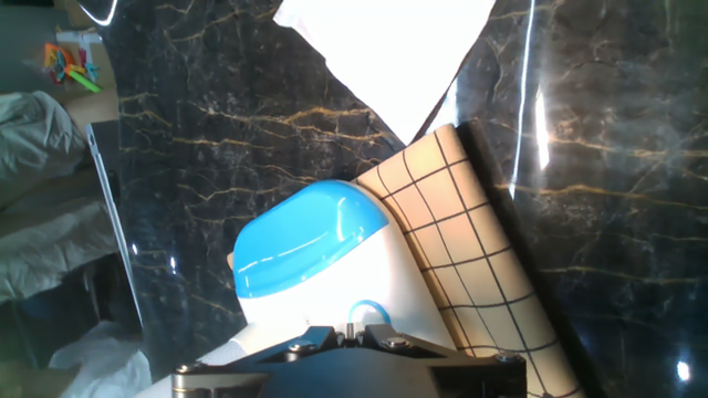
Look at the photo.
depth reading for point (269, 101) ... 33.7 centimeters
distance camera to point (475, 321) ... 26.0 centimeters
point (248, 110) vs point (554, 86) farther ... point (248, 110)
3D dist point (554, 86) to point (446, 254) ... 9.7 centimeters
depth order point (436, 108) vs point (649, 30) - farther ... point (436, 108)
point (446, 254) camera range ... 25.9 centimeters
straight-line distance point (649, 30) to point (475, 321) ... 15.4 centimeters
